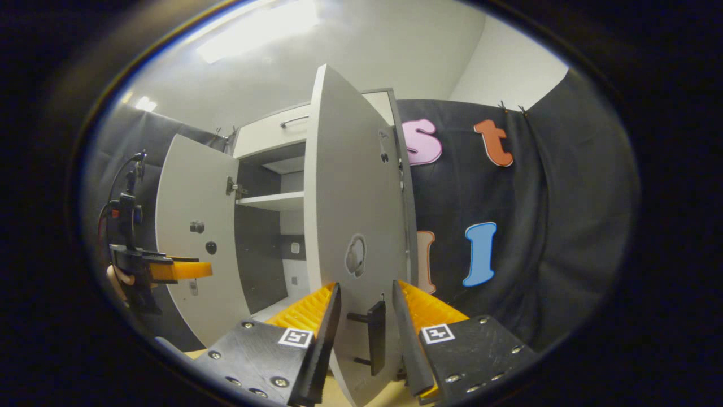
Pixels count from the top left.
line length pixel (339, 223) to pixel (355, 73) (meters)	2.029
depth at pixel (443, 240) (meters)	0.616
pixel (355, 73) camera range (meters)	1.420
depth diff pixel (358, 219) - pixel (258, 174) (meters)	-0.385
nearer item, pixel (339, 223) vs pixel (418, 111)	pixel (339, 223)
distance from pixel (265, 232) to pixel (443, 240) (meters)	0.668
